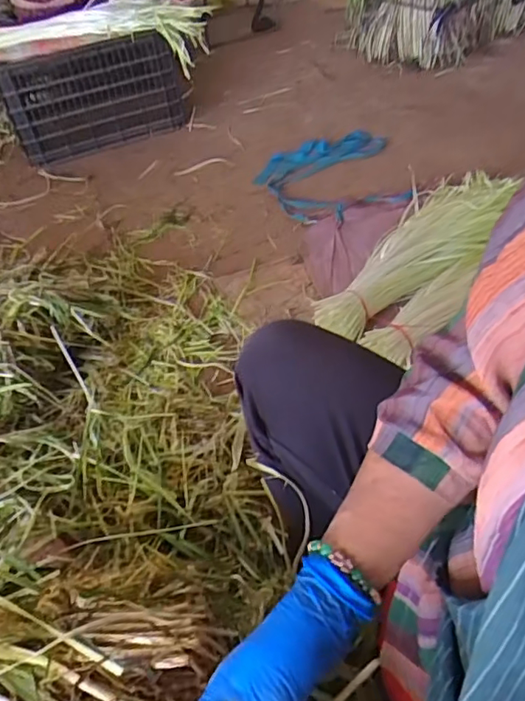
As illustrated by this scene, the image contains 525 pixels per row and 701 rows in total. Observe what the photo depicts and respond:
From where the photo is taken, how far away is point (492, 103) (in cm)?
142.2

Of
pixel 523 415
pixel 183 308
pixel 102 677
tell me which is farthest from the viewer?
pixel 183 308

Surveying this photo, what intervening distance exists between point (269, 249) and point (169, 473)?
585 mm

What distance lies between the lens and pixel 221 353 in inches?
41.58

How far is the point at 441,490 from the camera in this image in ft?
1.262

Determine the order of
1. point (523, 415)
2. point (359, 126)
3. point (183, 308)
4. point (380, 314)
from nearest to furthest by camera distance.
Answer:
point (523, 415)
point (380, 314)
point (183, 308)
point (359, 126)

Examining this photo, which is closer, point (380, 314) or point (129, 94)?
point (380, 314)

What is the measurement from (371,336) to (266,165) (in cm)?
72.9

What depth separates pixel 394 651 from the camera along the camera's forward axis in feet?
1.702

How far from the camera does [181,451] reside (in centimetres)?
91.6

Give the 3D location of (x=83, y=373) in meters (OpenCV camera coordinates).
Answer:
(-0.339, 0.043, 1.045)

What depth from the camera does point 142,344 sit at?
1080 millimetres

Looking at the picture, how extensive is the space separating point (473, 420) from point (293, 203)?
1.052 metres

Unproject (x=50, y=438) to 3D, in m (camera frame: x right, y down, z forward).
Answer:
(-0.358, 0.149, 0.932)

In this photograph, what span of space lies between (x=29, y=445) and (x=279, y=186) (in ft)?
2.909

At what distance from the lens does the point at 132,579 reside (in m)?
0.594

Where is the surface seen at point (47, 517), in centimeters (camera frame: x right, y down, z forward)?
(-31.8, 24.7, 81.5)

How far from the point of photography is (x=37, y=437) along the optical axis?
92.8 centimetres

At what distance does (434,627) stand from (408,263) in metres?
0.733

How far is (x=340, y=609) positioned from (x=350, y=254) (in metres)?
0.939

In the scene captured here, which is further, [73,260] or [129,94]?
[129,94]

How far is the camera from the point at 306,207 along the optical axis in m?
1.330

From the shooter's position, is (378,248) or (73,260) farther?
(73,260)
